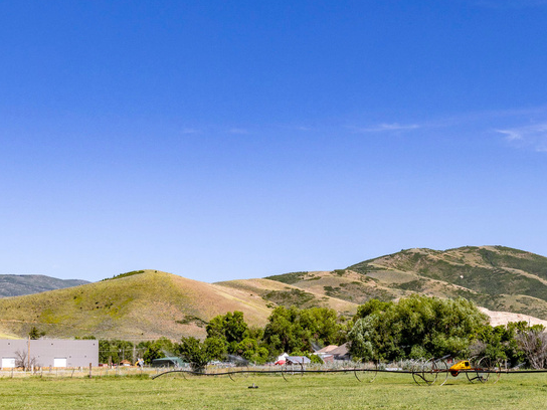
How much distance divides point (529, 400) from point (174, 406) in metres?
19.5

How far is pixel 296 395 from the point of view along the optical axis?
48678 millimetres

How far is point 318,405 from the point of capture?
39.9m

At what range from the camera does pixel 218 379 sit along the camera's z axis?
76.2 meters

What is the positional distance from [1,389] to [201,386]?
1604cm

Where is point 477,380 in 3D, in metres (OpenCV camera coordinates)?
(17.90, 15.49, 65.05)

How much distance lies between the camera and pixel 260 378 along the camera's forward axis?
256 feet

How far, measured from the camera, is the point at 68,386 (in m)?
66.1

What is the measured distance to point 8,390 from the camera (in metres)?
61.4

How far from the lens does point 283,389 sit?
56580 mm

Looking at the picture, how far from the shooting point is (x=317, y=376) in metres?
78.8

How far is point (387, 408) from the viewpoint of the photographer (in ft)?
122

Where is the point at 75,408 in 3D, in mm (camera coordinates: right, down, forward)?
(-10128, 10554, 39851)

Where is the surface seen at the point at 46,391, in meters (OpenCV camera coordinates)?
(-16.96, 14.13, 58.46)

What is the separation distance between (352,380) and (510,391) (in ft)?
78.8
